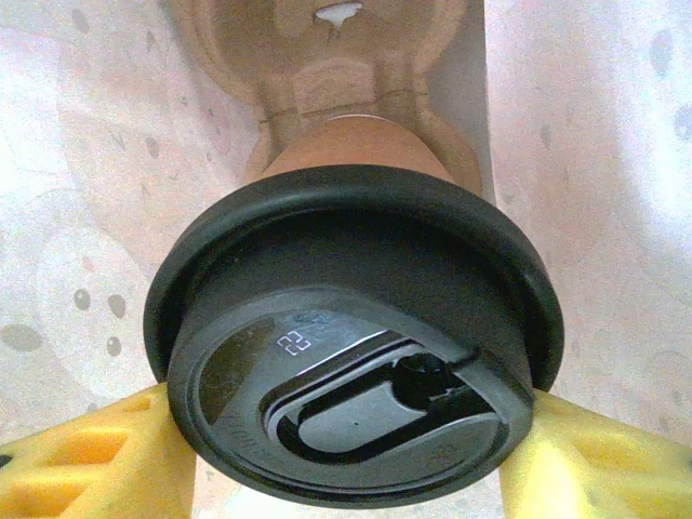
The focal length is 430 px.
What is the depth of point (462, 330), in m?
0.07
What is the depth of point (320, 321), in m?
0.07
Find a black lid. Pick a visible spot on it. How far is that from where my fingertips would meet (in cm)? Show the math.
Where the fingertips would meet: at (350, 411), depth ≈ 9.4 cm
Black lid: at (354, 321), depth ≈ 7.2 cm
Forward = object depth − fingertip depth = 7.2 − 9.4 = -2.2 cm
Right of the fingertips ≈ 0.0 cm
Down from the fingertips ≈ -2.3 cm
Total distance = √(forward² + right² + down²) = √((-2.2)² + 0.0² + (-2.3)²) = 3.2 cm
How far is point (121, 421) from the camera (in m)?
0.07
